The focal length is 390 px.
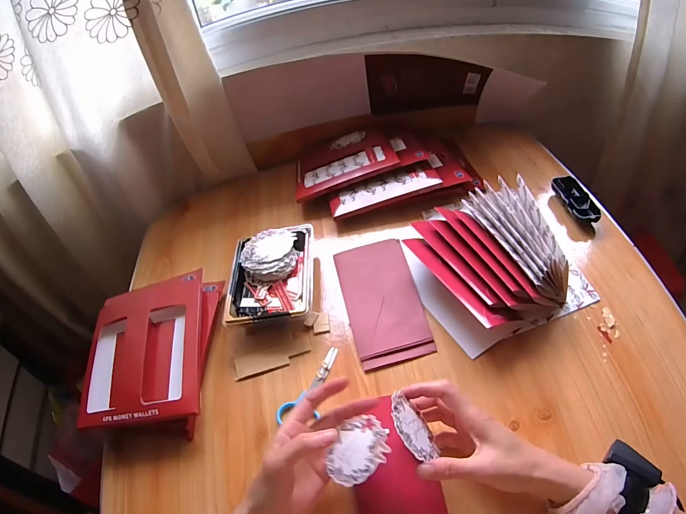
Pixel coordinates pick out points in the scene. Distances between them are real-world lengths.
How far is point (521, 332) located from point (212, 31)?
0.79 m

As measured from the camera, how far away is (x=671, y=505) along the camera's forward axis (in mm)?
199

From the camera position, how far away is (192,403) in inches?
15.91

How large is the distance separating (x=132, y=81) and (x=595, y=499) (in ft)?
2.97

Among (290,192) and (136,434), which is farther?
(290,192)

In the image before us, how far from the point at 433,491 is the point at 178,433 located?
308mm

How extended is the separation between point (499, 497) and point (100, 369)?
53.0 centimetres

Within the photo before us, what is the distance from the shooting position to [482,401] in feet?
1.29

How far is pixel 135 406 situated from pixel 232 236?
0.35m

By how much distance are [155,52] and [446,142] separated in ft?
1.83

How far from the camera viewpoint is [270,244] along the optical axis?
567 millimetres

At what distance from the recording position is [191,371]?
0.43m

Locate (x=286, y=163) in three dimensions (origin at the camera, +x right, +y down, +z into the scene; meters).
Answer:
(-0.122, -0.203, 0.815)

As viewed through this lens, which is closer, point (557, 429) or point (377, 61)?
point (557, 429)

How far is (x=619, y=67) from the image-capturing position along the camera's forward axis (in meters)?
0.67

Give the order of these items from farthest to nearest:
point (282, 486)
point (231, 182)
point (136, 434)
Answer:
1. point (231, 182)
2. point (136, 434)
3. point (282, 486)

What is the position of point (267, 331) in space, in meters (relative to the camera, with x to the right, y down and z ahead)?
(-0.103, 0.100, 0.513)

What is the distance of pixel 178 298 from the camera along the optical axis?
51.4 cm

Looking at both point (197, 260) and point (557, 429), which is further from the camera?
point (197, 260)

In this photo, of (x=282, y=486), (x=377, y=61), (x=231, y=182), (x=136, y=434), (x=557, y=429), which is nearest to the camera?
(x=282, y=486)

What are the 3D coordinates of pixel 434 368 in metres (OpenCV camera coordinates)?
(0.108, 0.131, 0.434)

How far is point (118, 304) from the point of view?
0.53 m

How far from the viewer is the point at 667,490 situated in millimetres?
218
